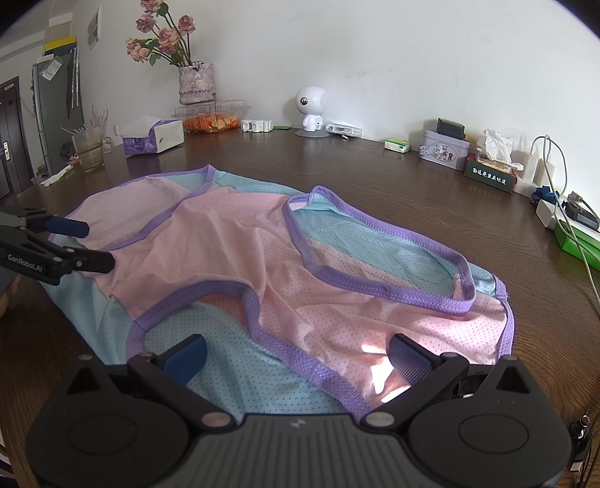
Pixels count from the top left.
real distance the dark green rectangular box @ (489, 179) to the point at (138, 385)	58 cm
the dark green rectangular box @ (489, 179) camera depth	42 cm
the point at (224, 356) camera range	15 cm
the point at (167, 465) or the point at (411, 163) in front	the point at (167, 465)
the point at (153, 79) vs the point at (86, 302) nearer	the point at (86, 302)
